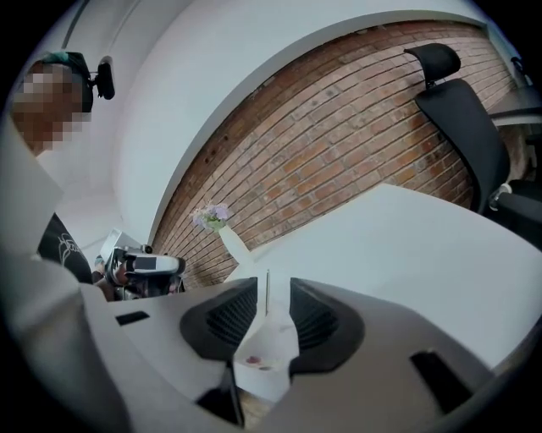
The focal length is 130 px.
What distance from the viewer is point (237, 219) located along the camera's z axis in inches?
31.01

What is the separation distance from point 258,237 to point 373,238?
61.2cm

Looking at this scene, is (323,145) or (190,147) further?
(190,147)

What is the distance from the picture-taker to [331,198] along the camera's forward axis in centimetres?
55.4

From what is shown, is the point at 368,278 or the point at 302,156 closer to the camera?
the point at 368,278

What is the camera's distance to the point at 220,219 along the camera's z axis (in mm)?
514

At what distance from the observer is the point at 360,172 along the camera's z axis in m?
0.48

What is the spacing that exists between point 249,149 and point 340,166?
44.9 cm

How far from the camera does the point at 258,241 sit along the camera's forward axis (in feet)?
2.57

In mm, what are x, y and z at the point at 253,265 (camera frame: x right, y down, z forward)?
(-82, 225, 562)

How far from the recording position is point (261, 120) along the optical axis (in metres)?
0.55

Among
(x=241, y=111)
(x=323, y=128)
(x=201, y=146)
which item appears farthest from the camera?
(x=201, y=146)

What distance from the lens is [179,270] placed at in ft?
0.52

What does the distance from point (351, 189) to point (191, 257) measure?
1.45 m

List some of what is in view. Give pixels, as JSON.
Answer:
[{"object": "thin spoon", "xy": [268, 281]}, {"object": "container", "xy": [266, 351]}]

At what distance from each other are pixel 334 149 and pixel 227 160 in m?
0.56

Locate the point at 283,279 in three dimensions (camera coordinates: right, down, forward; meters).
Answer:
(0.034, 0.183, 0.346)

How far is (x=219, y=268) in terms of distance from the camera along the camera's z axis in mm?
1024
